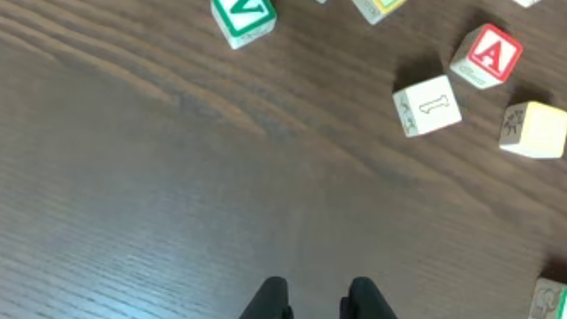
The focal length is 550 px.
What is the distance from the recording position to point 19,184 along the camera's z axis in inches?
13.44

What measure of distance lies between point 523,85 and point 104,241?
0.295 m

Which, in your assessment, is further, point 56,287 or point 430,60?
point 430,60

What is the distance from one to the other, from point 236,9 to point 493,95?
0.184 meters

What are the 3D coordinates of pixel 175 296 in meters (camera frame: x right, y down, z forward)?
(-0.065, 0.083, 0.349)

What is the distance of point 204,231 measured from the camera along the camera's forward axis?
35.1cm

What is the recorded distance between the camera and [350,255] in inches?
14.15

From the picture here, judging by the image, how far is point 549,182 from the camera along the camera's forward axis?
0.373 metres

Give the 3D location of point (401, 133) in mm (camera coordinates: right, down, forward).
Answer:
(79, -18, 364)

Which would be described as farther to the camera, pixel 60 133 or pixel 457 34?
pixel 457 34

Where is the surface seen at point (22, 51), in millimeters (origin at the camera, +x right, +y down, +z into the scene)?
(-160, -67, 343)

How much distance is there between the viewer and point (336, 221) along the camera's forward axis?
1.178 feet

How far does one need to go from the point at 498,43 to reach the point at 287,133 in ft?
0.481

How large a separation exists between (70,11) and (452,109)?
247mm

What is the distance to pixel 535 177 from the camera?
1.223ft

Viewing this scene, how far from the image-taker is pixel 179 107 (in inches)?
13.83

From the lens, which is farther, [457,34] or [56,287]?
[457,34]

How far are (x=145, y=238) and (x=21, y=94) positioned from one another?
0.116 m

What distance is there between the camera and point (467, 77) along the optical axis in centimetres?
36.1

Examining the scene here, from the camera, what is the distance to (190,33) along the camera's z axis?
1.158 ft

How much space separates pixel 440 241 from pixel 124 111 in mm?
220
